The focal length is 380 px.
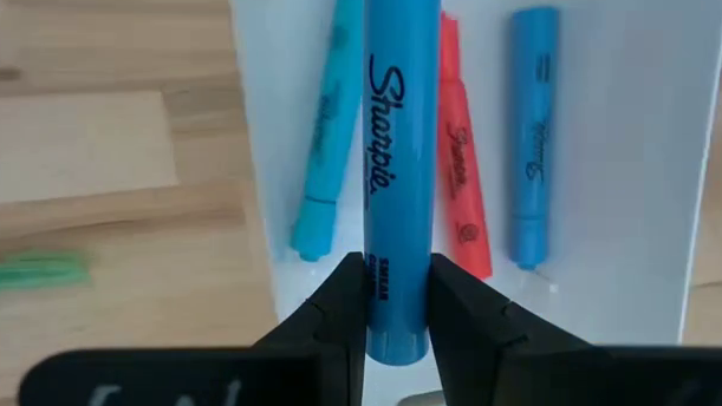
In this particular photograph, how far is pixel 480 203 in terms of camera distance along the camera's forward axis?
175mm

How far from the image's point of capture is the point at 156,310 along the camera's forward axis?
7.19 inches

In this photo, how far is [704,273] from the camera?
0.220 meters

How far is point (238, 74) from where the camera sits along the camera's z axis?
0.165 metres

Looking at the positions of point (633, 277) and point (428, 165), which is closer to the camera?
point (428, 165)

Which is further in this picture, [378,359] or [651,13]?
[651,13]

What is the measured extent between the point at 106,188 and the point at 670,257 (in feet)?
0.727

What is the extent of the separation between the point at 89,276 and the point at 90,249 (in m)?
0.013

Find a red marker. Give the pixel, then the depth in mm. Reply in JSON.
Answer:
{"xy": [462, 169], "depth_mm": 169}

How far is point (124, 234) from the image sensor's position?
17.3 cm

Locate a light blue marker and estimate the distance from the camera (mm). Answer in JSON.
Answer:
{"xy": [325, 145], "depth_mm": 159}

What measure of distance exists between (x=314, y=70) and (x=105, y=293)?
0.462 feet

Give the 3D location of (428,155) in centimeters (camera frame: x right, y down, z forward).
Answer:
(1.5, -1.1, 8.5)

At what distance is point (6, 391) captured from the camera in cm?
18.1

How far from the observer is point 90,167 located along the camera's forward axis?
0.538ft

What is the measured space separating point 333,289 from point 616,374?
0.054 meters

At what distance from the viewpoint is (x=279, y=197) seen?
17.4 centimetres

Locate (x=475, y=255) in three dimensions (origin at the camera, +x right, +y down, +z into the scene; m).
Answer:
(0.054, 0.025, 0.179)
